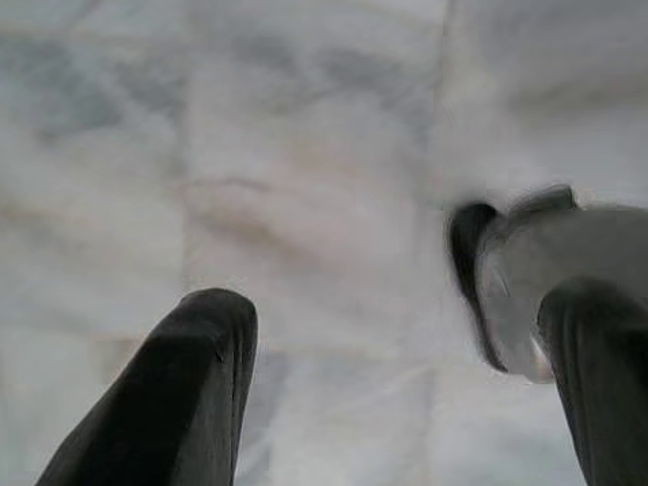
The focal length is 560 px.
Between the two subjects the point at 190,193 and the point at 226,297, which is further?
the point at 190,193

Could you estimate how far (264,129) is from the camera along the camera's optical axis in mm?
645

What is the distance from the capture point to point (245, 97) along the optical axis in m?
0.644

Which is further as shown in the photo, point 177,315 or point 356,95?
point 356,95

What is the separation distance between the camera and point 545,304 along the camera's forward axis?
0.350 ft

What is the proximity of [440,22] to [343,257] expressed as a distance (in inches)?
10.90

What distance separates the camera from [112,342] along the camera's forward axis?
739 millimetres

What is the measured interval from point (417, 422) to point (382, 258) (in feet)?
0.688

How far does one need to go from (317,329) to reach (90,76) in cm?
40.0

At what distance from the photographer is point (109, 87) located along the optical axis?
2.214 feet

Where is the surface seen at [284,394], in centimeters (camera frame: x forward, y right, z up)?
(69.1, -4.8, -19.2)

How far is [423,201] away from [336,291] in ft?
0.481

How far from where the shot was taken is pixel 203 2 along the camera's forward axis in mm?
638

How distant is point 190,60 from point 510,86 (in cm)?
35.6

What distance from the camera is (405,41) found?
602mm

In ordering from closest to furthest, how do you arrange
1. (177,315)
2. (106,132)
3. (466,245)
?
(177,315) → (466,245) → (106,132)

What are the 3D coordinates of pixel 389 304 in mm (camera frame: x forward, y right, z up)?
(647, 78, -74)

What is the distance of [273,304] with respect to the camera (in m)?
0.675

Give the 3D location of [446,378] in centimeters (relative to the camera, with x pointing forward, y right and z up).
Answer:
(64.7, 14.7, -16.3)

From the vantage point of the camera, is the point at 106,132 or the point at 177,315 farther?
the point at 106,132

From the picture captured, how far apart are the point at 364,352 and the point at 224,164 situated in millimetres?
277

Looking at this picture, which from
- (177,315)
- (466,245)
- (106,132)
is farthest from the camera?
(106,132)

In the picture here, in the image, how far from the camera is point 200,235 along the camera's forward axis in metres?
0.681
